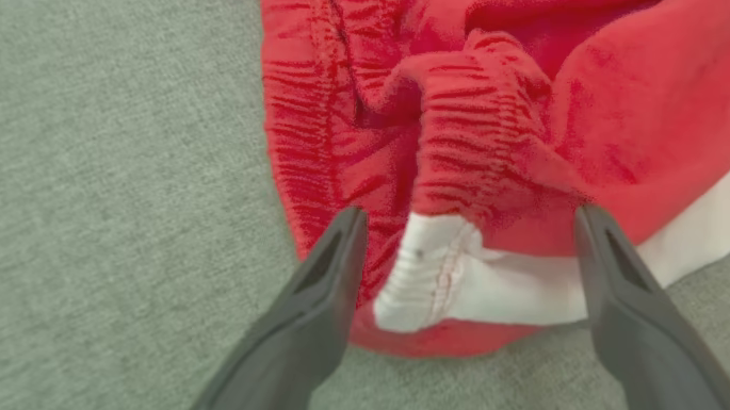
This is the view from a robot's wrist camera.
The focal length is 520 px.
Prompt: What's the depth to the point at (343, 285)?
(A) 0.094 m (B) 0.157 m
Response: A

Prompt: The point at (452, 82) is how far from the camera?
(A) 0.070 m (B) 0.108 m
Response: B

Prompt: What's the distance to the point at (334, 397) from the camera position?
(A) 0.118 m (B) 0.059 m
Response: A

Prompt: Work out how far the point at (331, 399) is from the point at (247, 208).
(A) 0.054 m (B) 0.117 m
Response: A

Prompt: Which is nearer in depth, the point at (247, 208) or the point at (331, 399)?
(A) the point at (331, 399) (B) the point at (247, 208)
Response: A

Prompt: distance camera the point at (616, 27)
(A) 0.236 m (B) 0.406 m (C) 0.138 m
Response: C

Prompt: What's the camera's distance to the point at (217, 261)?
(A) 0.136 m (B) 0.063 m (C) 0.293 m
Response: A

